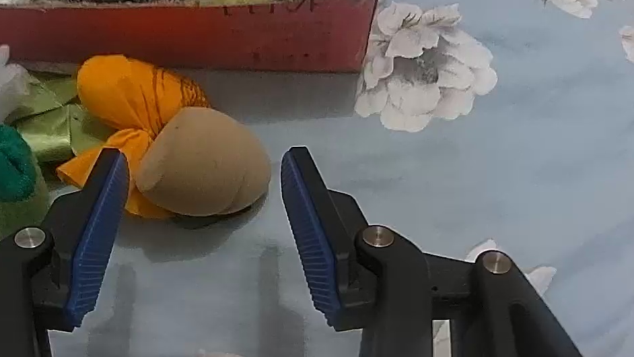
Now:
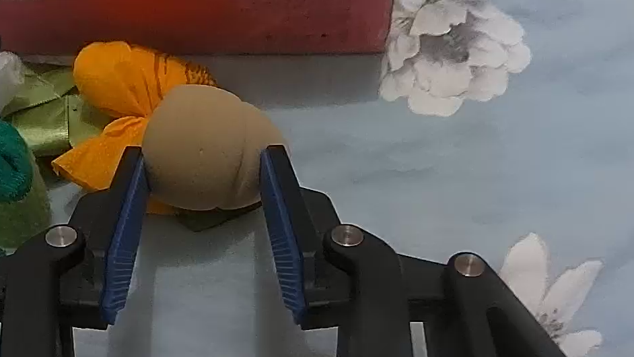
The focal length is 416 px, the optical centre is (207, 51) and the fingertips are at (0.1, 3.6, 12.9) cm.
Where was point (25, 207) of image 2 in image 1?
[30, 205]
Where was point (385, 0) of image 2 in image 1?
[363, 26]
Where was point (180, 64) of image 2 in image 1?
[175, 80]
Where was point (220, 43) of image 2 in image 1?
[210, 59]
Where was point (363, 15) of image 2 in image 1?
[342, 39]
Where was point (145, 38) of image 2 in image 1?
[140, 52]
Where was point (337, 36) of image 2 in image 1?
[318, 57]
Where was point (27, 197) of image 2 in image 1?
[32, 197]
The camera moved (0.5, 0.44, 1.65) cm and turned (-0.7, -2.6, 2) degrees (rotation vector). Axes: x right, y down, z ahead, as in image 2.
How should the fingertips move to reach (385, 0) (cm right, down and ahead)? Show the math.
In image 1: (363, 26)
Lens distortion: too large to triangulate
Estimated depth ≈ 14.7 cm
Right of the camera ≈ 6.8 cm
Down from the camera ≈ -2.0 cm
Offset = (right, down, depth) − fingertips = (6.8, -2.0, 14.7) − (0.1, 3.6, 12.9) = (6.7, -5.6, 1.8) cm
Between the fingers? no
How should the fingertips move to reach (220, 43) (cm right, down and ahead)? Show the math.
In image 1: (210, 59)
Lens distortion: small
Without the rotation = (210, 59) rotated by (0.7, 2.6, -2) degrees = (229, 53)
Shift in y = 53 − 43 = 10 px
Pixels from centre = 53 − 51 = 2 px
Depth = (focal length × move down − pixels from centre × move ahead) / shift = (416 × 0.44 − 2 × 1.65) / 10 = (183.04 − 3.3) / 10 = 179.74 / 10 = 18.0 cm
Right of the camera = (x − centre x) × depth / focal length = (220 − 207) × 18.0 / 416 = 0.6 cm
Down from the camera = (y − centre y) × depth / focal length = (43 − 51) × 18.0 / 416 = -0.3 cm
Offset = (right, down, depth) − fingertips = (0.6, -0.3, 18.0) − (0.1, 3.6, 12.9) = (0.5, -3.9, 5.1) cm
Between the fingers? no
